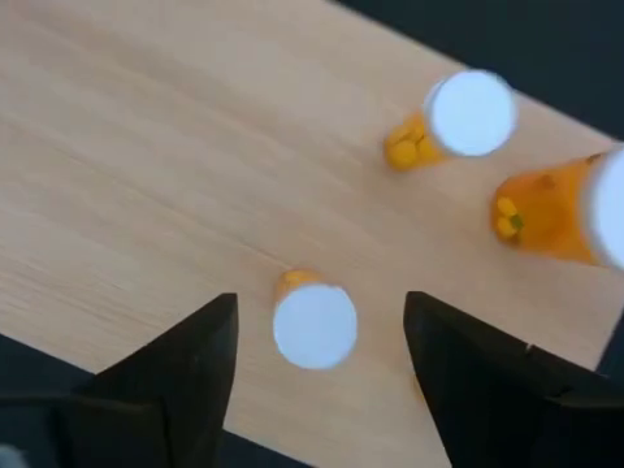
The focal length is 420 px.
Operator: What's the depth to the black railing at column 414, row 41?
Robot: No black railing in this image
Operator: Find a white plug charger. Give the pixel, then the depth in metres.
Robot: No white plug charger in view
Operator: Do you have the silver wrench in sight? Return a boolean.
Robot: False
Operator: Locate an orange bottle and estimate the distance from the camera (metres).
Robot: column 315, row 323, 0.130 metres
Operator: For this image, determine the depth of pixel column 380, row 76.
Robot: 0.192 metres
